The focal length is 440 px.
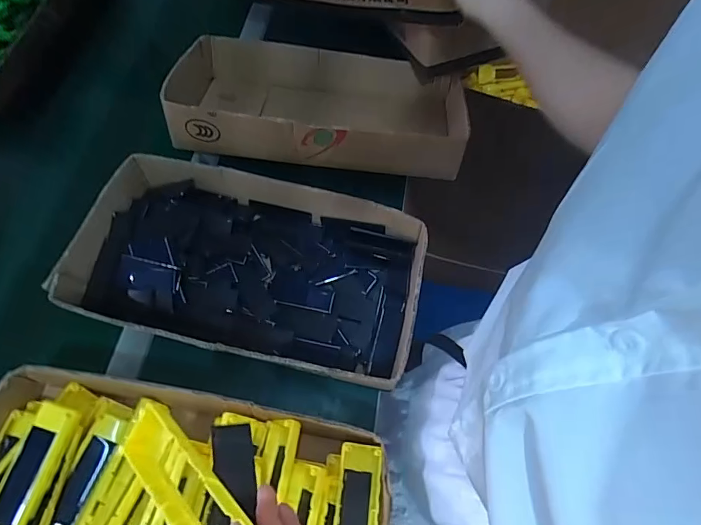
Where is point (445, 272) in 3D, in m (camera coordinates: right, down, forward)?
(0.273, 0.030, 1.250)

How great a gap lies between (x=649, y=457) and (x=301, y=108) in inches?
29.07

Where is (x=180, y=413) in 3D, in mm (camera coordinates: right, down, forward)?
(-201, 179, 515)

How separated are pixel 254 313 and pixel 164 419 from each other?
0.258 metres

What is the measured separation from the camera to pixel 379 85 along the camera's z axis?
0.738 meters

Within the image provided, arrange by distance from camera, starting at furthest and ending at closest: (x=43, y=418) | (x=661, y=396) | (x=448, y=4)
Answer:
(x=448, y=4) → (x=43, y=418) → (x=661, y=396)

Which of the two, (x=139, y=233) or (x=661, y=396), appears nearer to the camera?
(x=661, y=396)

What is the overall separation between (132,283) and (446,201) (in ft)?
2.181

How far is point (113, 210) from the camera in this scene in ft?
1.953

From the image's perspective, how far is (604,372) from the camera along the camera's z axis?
0.665ft

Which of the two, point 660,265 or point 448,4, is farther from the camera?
point 448,4

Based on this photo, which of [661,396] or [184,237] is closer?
[661,396]

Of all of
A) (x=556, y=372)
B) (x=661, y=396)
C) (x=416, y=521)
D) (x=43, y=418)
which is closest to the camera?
(x=661, y=396)

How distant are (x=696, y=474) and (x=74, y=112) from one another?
3.703ft

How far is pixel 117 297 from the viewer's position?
0.554 m

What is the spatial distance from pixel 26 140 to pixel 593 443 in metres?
1.032

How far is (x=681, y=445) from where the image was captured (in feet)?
0.570

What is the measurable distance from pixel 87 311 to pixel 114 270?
0.068 m

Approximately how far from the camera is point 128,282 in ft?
1.824

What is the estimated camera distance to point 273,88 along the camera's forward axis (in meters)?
0.764

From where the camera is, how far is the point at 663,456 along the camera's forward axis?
0.584 ft

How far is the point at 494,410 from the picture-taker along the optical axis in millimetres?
238

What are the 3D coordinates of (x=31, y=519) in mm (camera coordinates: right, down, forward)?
(-316, 255, 432)
